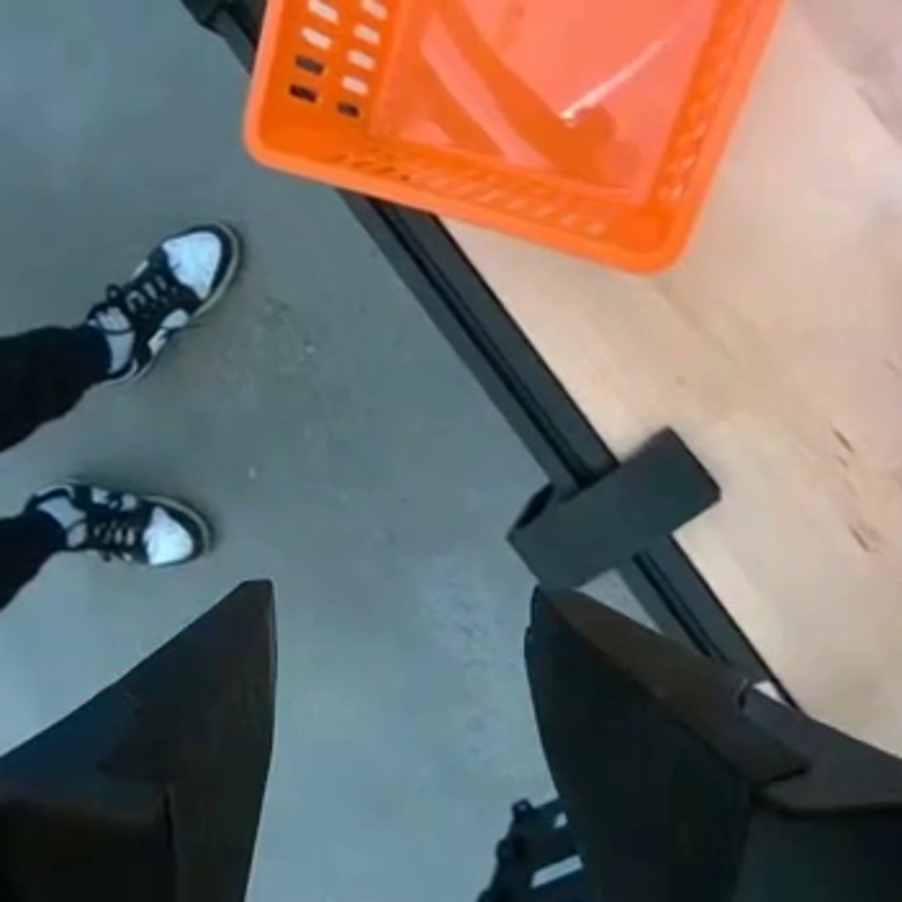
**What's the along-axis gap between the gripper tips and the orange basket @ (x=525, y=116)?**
The orange basket @ (x=525, y=116) lies ahead of the gripper tips, along the gripper axis, by 16.3 centimetres.

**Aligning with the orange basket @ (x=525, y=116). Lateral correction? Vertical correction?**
In the plane normal to the approach direction, the tool must move to align with the orange basket @ (x=525, y=116) by 4.5 centimetres right and 6.7 centimetres up.

